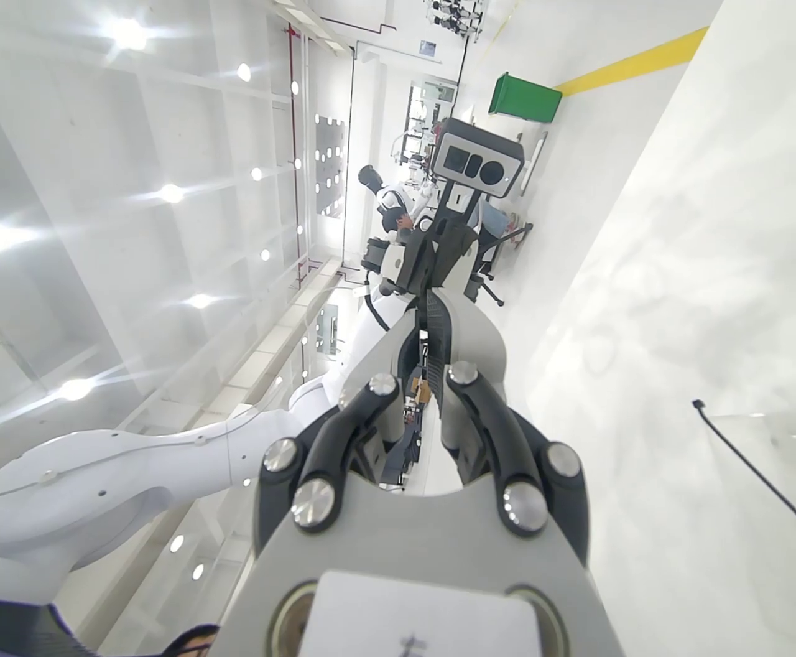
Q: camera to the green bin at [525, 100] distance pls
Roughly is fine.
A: 204 centimetres
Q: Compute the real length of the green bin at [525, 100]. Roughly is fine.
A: 50 centimetres
